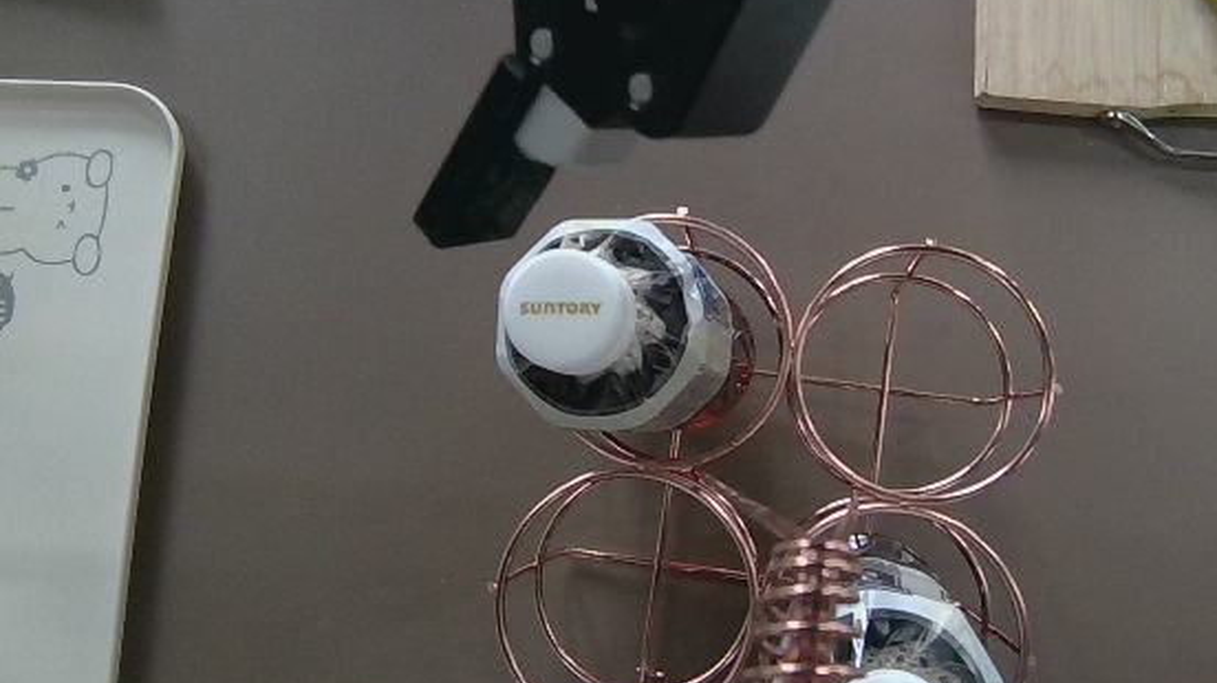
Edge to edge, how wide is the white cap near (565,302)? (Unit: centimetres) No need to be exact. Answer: 3cm
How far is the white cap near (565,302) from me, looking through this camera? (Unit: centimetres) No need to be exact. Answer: 26cm
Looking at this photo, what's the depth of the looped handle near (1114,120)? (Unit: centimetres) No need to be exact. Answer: 49cm
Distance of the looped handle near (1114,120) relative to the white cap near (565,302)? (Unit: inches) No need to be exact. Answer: 13in
